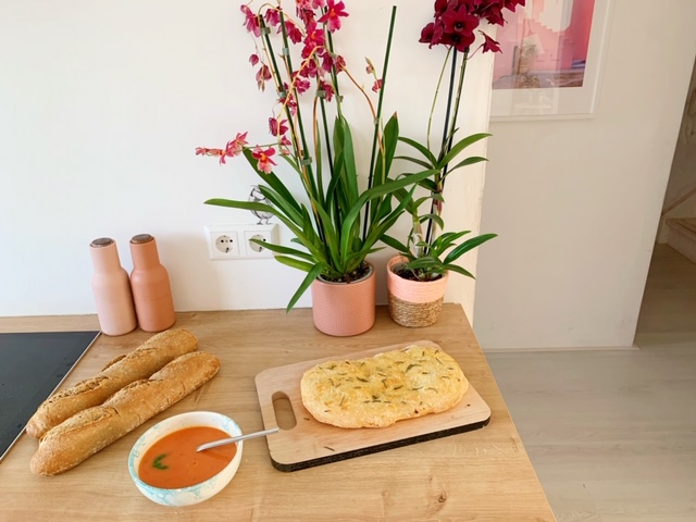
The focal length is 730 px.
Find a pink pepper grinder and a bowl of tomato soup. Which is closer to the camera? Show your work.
Pink pepper grinder: pixel (111, 288), depth ≈ 139.3 cm
Bowl of tomato soup: pixel (182, 461), depth ≈ 108.9 cm
Depths: 108.9 < 139.3
Closer: bowl of tomato soup
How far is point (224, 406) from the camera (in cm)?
123.9
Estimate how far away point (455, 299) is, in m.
1.571
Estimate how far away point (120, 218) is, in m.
1.476
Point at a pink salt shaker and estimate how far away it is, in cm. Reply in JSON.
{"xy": [150, 286], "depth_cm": 140.6}
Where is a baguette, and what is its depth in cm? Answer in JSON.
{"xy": [121, 414], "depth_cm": 115.4}
